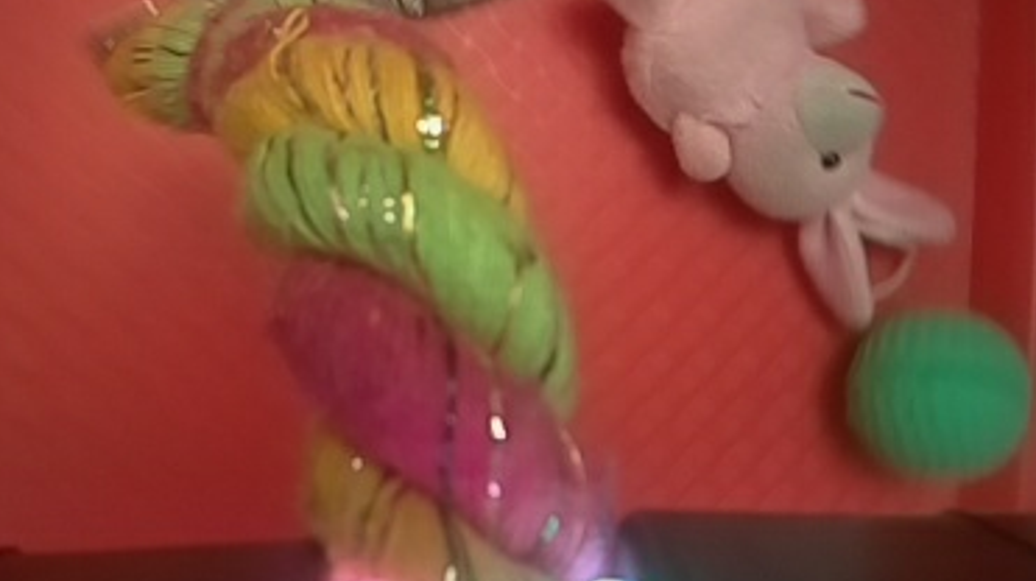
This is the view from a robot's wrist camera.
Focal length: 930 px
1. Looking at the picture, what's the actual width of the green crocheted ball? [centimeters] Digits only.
3.9
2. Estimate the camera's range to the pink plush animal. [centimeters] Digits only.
19.4
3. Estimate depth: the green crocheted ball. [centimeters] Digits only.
20.0
